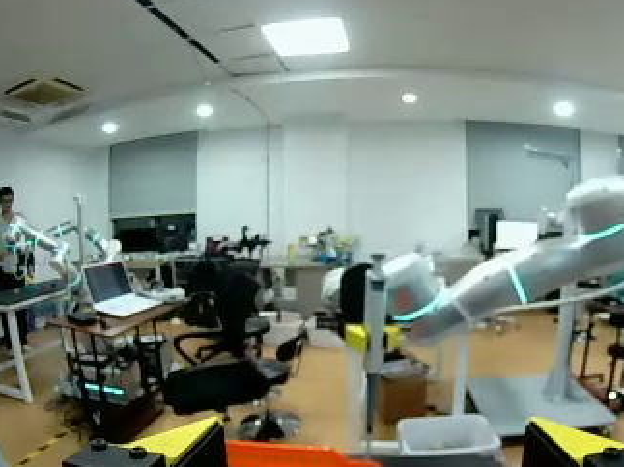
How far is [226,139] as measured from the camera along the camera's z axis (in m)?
5.64

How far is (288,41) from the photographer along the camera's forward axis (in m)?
2.97

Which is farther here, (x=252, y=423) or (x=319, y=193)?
(x=319, y=193)

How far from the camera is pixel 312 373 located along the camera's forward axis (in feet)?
10.49

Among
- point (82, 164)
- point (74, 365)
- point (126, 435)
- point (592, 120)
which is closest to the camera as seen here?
point (126, 435)

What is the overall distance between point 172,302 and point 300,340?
79.5cm

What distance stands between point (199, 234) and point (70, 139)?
247.6 centimetres

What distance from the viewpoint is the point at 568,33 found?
2.40 metres

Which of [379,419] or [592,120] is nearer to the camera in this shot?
[379,419]

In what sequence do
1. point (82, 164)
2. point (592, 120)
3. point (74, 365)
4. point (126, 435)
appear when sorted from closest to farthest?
point (126, 435)
point (74, 365)
point (592, 120)
point (82, 164)

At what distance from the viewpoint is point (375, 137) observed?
5.19 m

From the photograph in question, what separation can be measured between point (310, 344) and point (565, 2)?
12.062 feet

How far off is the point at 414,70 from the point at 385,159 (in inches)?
68.23

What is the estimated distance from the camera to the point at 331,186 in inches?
203.86

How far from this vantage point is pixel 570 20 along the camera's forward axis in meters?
2.19

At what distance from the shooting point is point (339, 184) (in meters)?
5.16

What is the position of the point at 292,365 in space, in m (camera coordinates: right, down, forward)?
(-0.118, 0.729, 2.196)

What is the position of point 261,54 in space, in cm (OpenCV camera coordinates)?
(-47.8, -157.3, 336.7)

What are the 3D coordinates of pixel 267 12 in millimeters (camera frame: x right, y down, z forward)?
(-354, -1543, 2563)

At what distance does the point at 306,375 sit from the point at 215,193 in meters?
3.31

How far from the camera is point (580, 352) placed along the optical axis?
3.03 meters

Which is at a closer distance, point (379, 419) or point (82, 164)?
point (379, 419)

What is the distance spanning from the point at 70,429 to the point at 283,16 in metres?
3.07
